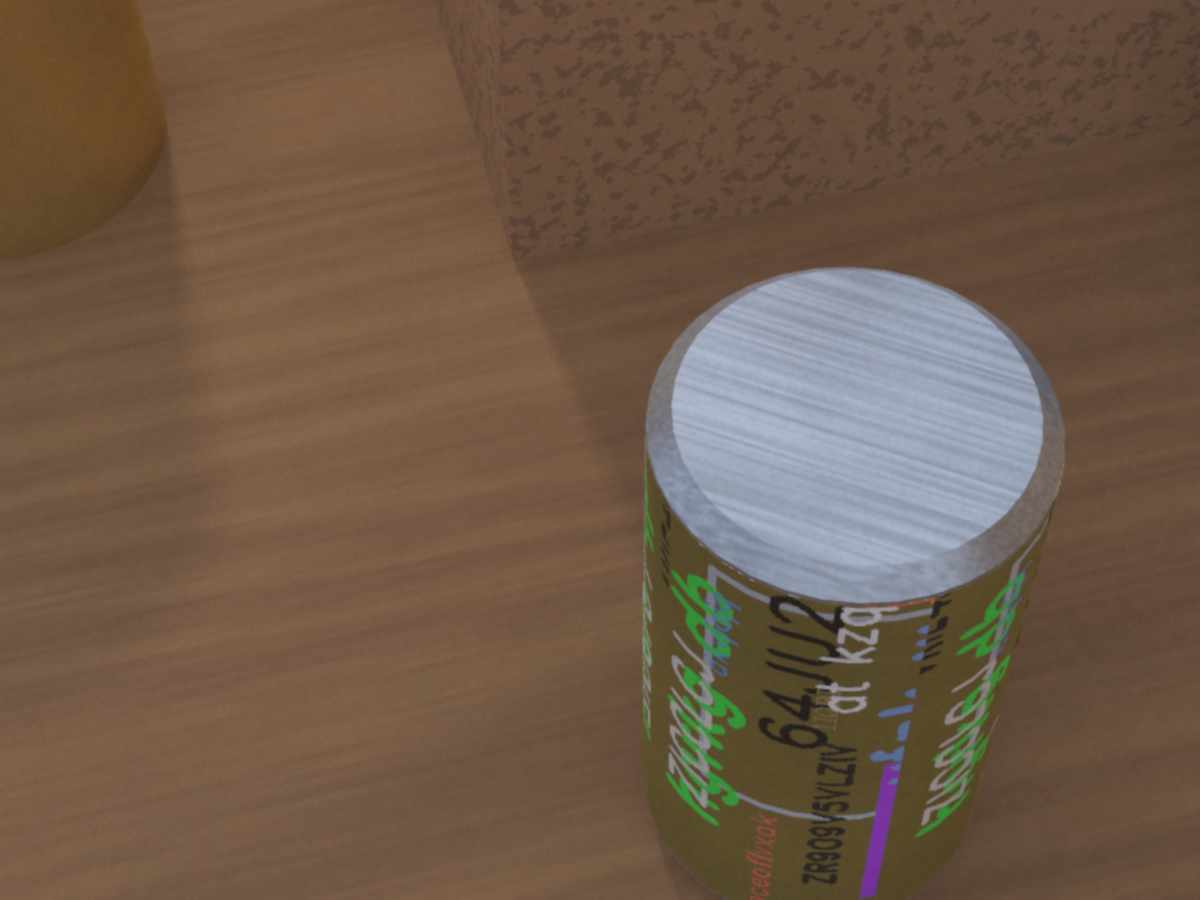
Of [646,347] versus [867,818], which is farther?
[646,347]

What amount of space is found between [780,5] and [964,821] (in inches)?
7.07

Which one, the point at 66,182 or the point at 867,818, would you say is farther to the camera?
the point at 66,182

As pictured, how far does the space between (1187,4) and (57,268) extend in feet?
0.89

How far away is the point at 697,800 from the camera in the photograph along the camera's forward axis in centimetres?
41.3

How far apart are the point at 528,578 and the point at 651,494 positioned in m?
0.13

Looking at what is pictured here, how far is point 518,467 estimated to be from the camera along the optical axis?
19.75 inches

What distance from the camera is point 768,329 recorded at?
14.45 inches

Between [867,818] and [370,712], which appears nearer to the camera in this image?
[867,818]

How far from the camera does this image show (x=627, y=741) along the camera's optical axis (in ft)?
1.51

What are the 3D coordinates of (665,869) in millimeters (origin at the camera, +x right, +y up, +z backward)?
(13, -82, -444)

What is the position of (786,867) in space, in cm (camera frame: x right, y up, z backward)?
(3.4, -7.6, -41.5)

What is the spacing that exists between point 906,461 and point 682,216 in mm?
199

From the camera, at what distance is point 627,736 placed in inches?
18.18

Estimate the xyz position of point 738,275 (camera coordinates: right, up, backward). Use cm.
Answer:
(3.2, 4.1, -53.3)

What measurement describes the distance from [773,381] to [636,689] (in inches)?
4.91

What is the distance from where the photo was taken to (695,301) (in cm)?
52.9

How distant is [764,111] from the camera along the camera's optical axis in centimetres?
51.8

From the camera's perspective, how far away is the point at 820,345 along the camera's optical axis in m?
0.36

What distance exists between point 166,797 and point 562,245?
6.42 inches

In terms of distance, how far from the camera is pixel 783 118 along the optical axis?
0.52m

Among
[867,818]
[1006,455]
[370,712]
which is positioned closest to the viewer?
[1006,455]

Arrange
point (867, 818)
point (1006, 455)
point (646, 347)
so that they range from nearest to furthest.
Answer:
point (1006, 455)
point (867, 818)
point (646, 347)
